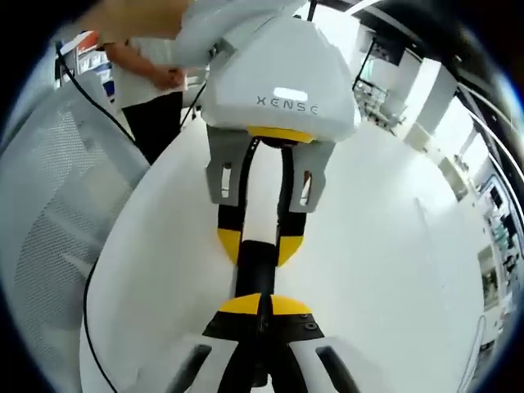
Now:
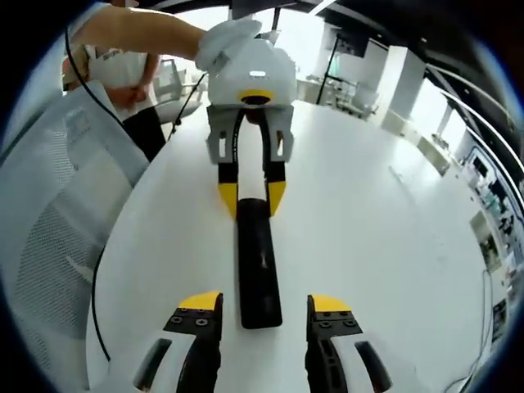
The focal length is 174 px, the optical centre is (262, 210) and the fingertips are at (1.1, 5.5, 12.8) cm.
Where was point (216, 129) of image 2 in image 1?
[218, 158]
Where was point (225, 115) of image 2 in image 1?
[232, 138]
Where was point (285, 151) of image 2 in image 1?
[311, 198]
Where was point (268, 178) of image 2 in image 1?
[281, 227]
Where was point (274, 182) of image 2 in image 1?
[288, 236]
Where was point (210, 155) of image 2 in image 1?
[209, 190]
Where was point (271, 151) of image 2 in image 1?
[292, 198]
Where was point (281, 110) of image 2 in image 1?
[316, 143]
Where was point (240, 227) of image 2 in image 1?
[239, 273]
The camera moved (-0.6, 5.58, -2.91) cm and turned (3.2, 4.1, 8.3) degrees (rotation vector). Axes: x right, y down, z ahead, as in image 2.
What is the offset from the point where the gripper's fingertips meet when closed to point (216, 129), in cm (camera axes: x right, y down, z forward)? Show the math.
Match in image 1: (218, 158)
Lens distortion: too large to triangulate
Estimated depth ~ 16.0 cm
Right of the camera ~ -4.7 cm
Down from the camera ~ -8.3 cm
Offset = (right, down, depth) - fingertips = (-4.7, -8.3, 16.0) - (1.1, 5.5, 12.8) = (-5.8, -13.8, 3.2) cm
Is that point where the fingertips would close? no
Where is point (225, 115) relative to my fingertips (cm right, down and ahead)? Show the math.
Match in image 1: (232, 138)
Lens distortion: too large to triangulate
Estimated depth ~ 15.3 cm
Right of the camera ~ -3.7 cm
Down from the camera ~ -9.7 cm
Offset = (right, down, depth) - fingertips = (-3.7, -9.7, 15.3) - (1.1, 5.5, 12.8) = (-4.8, -15.2, 2.5) cm
Is that point where the fingertips would close? no
